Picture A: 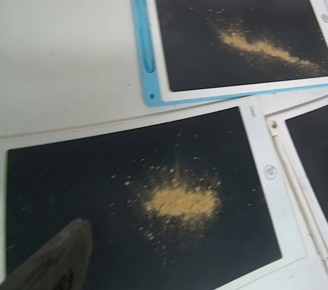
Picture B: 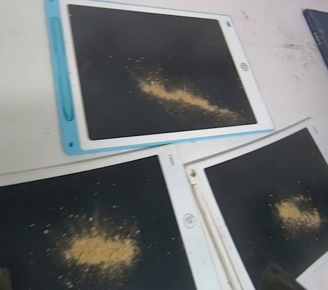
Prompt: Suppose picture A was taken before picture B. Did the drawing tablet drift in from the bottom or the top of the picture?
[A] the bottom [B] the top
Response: [B] the top

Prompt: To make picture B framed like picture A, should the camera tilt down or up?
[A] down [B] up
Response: [A] down

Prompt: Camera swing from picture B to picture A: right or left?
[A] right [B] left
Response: [B] left

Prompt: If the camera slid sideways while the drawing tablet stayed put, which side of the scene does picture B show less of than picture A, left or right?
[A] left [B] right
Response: [A] left

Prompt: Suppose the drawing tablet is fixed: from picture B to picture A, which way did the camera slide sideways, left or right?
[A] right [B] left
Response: [B] left

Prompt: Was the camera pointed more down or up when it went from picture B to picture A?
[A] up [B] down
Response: [B] down

